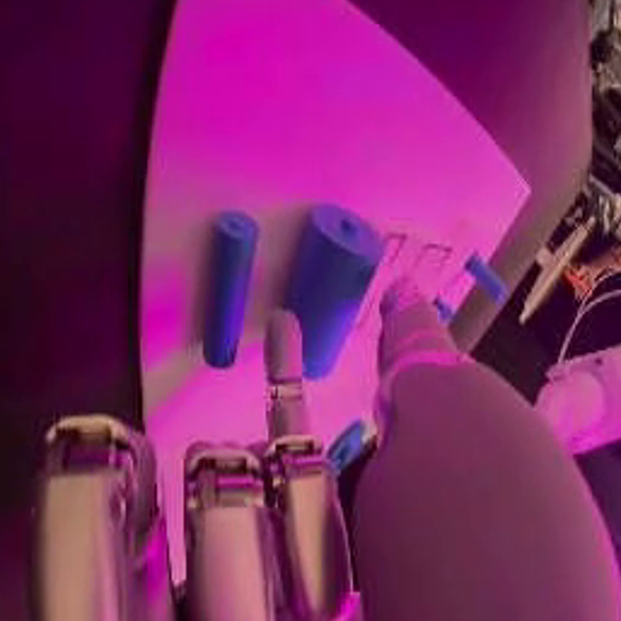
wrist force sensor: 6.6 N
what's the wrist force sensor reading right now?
6.6 N
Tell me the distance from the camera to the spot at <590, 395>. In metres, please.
0.347 metres
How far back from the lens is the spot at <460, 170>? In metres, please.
0.200 metres
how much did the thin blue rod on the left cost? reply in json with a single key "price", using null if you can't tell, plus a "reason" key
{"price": null, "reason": "can't tell the price from a photo"}
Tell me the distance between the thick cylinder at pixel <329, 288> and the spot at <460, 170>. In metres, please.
0.134 metres
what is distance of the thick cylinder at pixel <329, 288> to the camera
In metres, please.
0.131 metres
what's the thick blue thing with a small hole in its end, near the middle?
a thick blue cylinder
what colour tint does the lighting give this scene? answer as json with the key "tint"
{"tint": "pink"}
